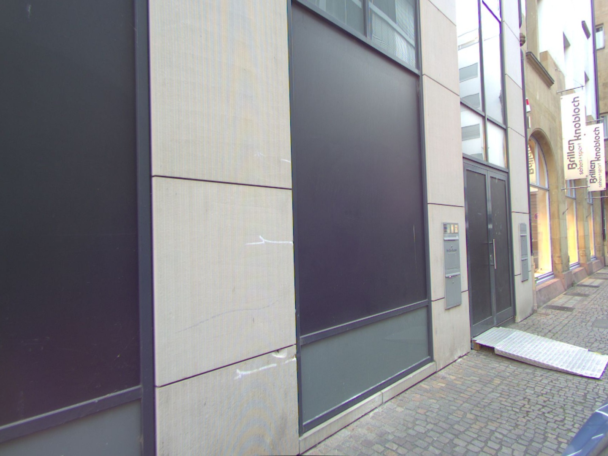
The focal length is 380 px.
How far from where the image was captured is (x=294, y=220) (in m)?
2.57

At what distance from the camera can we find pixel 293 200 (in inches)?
101

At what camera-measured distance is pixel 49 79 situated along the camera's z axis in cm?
163

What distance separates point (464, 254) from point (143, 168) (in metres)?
3.94

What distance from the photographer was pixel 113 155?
5.81 feet

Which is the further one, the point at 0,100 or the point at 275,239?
the point at 275,239

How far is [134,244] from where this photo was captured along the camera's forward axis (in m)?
1.83

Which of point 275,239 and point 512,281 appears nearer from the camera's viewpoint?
point 275,239

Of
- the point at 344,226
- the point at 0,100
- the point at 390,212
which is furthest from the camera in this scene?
the point at 390,212

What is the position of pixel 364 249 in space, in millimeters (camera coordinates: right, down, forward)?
(512, 171, 3198)

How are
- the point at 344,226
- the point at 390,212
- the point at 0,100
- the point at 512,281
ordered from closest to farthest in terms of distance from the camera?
1. the point at 0,100
2. the point at 344,226
3. the point at 390,212
4. the point at 512,281

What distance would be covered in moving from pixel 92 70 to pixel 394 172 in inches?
102

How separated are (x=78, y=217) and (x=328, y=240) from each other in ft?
5.51

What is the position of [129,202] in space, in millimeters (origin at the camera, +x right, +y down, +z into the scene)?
(-851, -119, 1838)

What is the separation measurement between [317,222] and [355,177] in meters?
0.63

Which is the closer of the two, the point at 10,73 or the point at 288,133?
the point at 10,73

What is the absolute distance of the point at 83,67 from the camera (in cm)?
169

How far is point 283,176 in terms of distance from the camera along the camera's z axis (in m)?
2.52

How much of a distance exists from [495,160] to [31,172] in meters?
6.44

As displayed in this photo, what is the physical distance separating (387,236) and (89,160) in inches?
96.4

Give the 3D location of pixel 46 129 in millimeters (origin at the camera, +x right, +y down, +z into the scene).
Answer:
(-1083, -401, 1590)

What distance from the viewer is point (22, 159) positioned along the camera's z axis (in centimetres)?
153

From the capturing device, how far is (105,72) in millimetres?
1762
